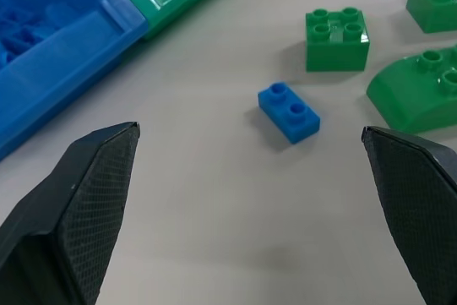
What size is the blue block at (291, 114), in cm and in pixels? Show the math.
Actual size: about 3.0 cm
Edge pixels: (268, 88), (310, 135)
Apparent size = sqrt((310 - 268)^2 + (135 - 88)^2) = 63 px
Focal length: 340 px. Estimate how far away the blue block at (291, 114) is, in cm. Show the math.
Distance from the camera = focal length * actual size / apparent size = 340 * 3.0 / 63 = 16.2 cm
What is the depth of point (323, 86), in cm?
17.7
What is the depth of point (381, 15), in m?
0.208
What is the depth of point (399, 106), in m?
0.146
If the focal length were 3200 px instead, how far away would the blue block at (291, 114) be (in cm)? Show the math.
Distance from the camera = focal length * actual size / apparent size = 3200 * 3.0 / 63 = 152.4 cm
